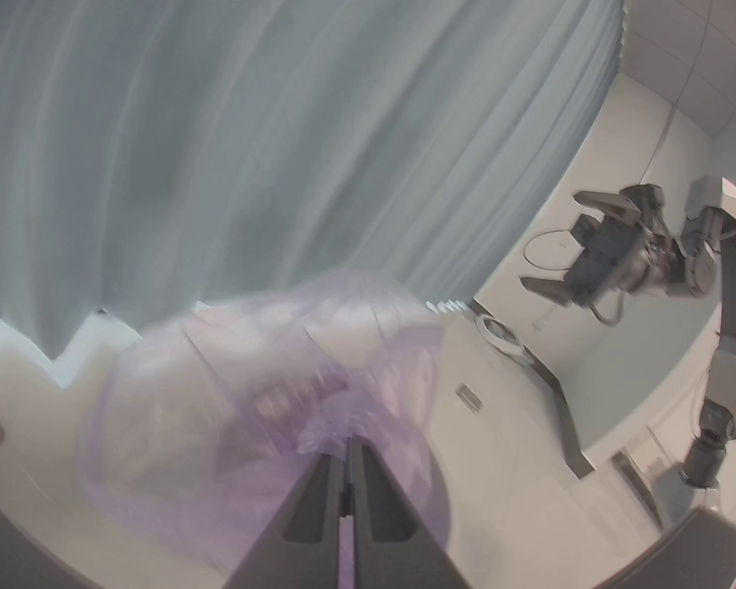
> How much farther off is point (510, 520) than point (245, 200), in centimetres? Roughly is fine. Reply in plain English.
Around 8 cm, I think.
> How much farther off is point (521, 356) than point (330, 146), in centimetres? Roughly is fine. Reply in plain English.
Around 135 cm, I think.
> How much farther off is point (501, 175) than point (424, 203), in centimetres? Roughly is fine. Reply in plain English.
Around 20 cm, I think.
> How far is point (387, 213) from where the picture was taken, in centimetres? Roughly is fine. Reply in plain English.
Point (387, 213) sits about 63 cm away.
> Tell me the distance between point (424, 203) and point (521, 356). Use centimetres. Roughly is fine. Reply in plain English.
That's roughly 158 cm.
